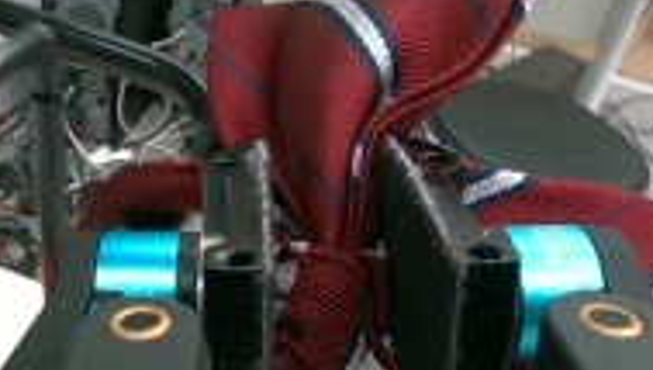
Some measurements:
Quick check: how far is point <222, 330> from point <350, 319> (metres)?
About 0.031 metres apart.

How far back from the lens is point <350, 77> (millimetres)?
Roughly 111 millimetres from the viewpoint.

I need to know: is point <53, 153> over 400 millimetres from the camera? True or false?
false

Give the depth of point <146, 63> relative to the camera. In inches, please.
Close to 5.8 inches.

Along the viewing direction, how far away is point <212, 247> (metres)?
0.078 metres from the camera.

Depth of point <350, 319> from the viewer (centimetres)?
Around 10.3 centimetres.

